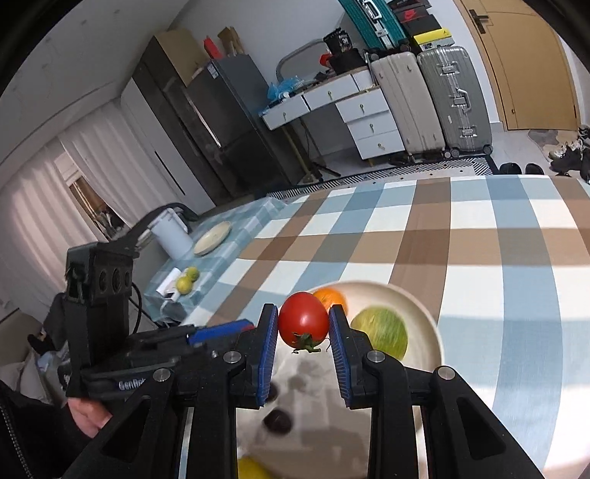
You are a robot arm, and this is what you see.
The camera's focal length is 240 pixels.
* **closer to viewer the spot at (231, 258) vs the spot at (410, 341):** the spot at (410, 341)
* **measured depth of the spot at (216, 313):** 369 mm
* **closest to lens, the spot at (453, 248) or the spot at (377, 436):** the spot at (377, 436)
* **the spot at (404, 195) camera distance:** 372 mm
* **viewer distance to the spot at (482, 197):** 265 mm
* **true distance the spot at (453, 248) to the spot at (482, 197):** 123 mm
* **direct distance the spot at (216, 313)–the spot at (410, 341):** 308 mm
